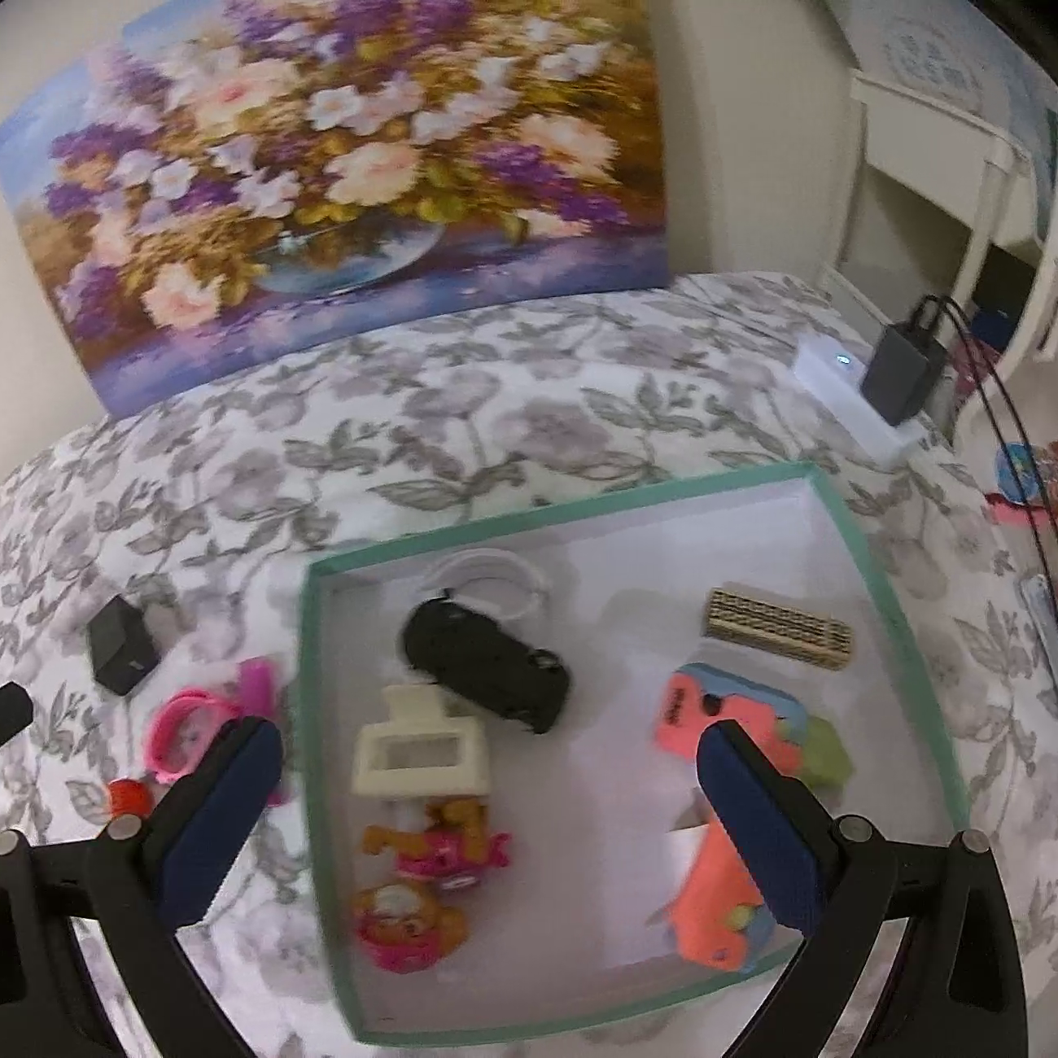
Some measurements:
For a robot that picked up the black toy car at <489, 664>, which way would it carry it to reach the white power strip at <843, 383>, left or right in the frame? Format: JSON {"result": "right"}
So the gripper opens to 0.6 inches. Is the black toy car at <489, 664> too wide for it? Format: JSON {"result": true}
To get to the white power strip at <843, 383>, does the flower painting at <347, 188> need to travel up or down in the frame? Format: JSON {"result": "down"}
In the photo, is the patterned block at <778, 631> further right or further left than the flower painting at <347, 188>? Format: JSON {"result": "right"}
